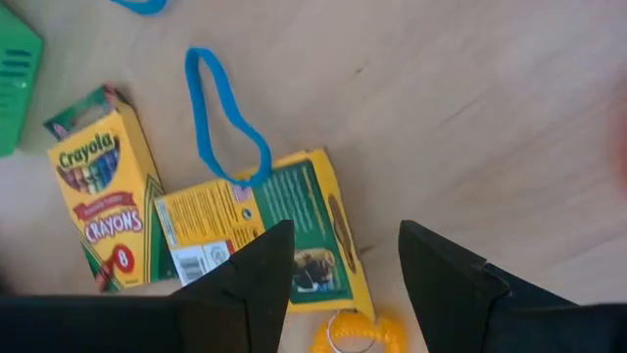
**Question:** I want to know how far the spot at (221,215) is from the yellow coil seen at (354,332).
**Answer:** Around 8.4 cm, point to point.

**Question:** What distance is the yellow coil seen at (354,332) from the camera at?
**Answer:** Looks like 14.7 cm.

**Question:** Looking at this photo, would you say the spot at (293,20) is nearer to the camera than the spot at (22,155)? Return a boolean.
**Answer:** true

**Question:** Looking at this photo, what's the depth of the spot at (535,160)?
**Answer:** Roughly 11.5 cm from the viewpoint.

**Question:** From where this photo was taken, how far away is the spot at (427,73)?
**Answer:** Depth: 12.3 cm.

